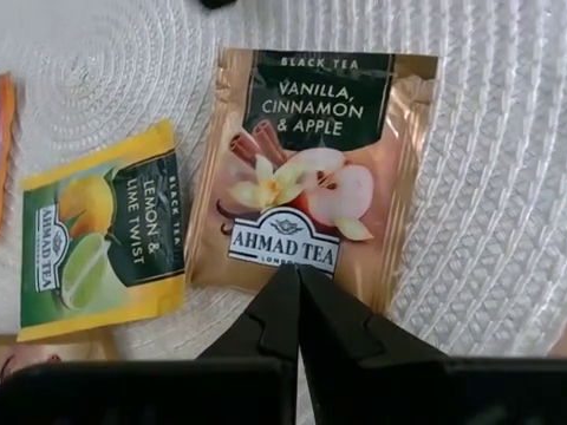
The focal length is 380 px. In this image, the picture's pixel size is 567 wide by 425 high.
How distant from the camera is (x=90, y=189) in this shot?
0.13 m

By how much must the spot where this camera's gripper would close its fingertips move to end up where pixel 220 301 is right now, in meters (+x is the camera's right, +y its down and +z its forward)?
(-0.024, 0.008, 0.004)

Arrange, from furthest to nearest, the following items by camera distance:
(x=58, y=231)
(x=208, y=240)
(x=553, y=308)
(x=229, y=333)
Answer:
(x=58, y=231) > (x=208, y=240) > (x=553, y=308) > (x=229, y=333)

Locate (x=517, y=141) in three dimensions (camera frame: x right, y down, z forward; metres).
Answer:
(0.059, -0.018, 0.099)

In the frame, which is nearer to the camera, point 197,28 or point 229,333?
point 229,333

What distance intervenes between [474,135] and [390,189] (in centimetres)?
2.7

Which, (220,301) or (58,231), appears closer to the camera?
(220,301)

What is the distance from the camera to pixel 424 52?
109 mm

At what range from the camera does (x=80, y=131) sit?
144 mm

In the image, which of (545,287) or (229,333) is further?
(545,287)

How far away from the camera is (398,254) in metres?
0.10

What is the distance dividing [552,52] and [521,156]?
0.092 feet

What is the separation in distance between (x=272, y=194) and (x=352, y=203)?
0.072 feet

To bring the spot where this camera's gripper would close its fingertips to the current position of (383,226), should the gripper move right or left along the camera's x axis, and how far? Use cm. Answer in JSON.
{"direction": "right", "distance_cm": 2.0}

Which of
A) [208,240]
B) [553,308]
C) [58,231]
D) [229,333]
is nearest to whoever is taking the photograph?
[229,333]

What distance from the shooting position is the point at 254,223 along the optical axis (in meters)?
0.11

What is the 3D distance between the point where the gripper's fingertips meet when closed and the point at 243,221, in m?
0.02

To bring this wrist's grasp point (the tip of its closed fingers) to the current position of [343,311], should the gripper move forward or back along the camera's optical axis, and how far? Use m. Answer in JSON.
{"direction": "back", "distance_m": 0.034}

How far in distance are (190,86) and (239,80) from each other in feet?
0.09

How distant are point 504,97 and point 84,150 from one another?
0.14 m

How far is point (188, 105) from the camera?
131 mm

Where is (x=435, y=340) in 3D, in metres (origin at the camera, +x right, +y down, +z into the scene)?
(0.038, 0.032, 0.097)

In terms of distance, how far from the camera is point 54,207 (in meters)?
0.14

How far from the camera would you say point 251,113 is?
0.362ft

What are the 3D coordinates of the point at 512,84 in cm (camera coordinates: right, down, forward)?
(5.9, -3.3, 10.2)

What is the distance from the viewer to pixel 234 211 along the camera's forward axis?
109 millimetres
